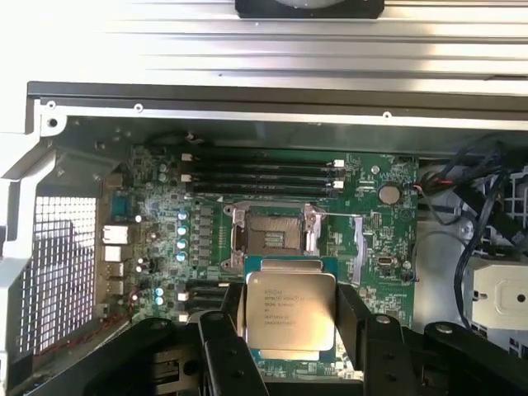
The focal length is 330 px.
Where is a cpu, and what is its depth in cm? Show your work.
Location: (290, 311)
Endpoints: (286, 360), (289, 259)
Apparent size = √((289 − 286)² + (360 − 259)²) = 101 px
Real size ≈ 4.3 cm
Depth = focal length × real size ÷ apparent size = 330 × 4.3 ÷ 101 = 14.0 cm
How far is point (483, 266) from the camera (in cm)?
24.7
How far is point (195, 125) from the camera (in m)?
0.246
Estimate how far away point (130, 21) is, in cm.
17.8
